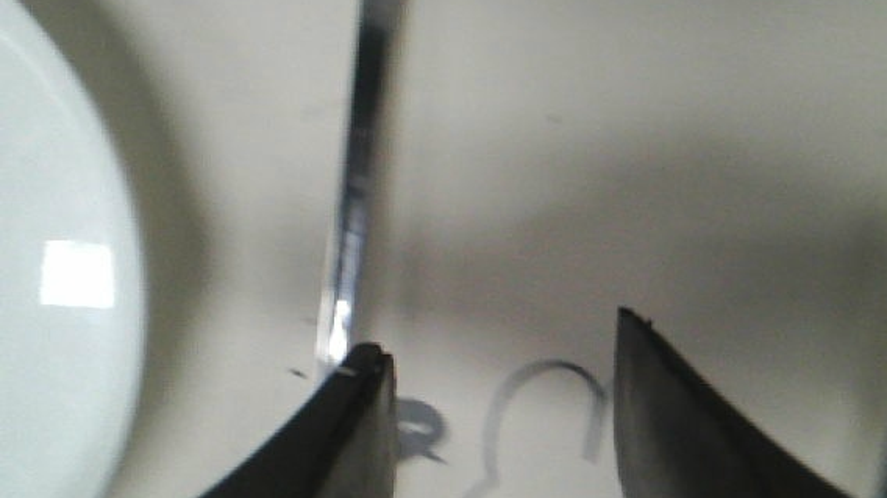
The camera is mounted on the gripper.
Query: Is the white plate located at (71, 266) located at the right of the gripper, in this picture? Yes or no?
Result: No
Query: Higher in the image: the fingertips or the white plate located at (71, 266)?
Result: The white plate located at (71, 266)
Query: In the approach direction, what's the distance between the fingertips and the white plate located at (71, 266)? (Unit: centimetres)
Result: About 6 centimetres
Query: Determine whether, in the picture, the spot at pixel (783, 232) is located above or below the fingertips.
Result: Above
